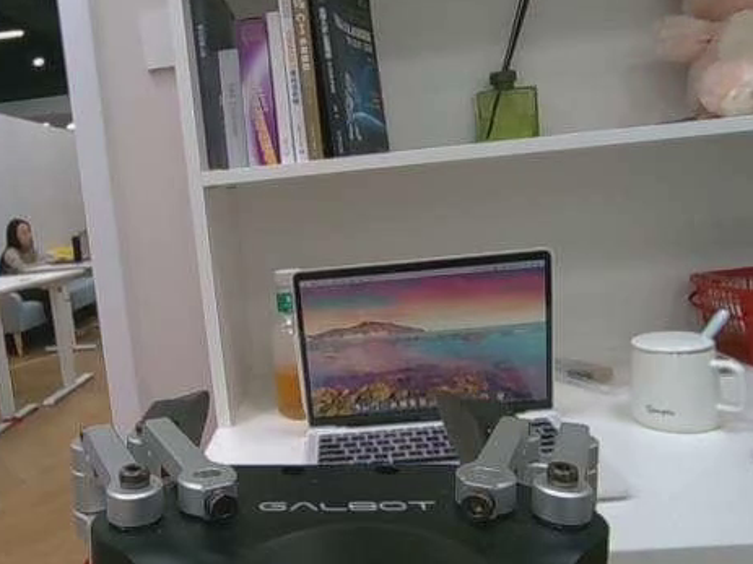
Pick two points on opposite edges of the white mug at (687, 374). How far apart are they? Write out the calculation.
Real size ≈ 10.5 cm
Opposite edges: (687, 332), (687, 431)
Apparent size = 431 − 332 = 99 px
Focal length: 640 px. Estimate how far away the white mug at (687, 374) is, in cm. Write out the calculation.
Depth = focal length × real size ÷ apparent size = 640 × 10.5 ÷ 99 = 67.9 cm
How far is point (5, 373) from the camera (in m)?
3.017
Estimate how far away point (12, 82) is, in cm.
362.1
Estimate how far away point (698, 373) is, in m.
0.658
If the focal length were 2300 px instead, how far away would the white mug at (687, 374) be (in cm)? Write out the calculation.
Depth = focal length × real size ÷ apparent size = 2300 × 10.5 ÷ 99 = 243.9 cm
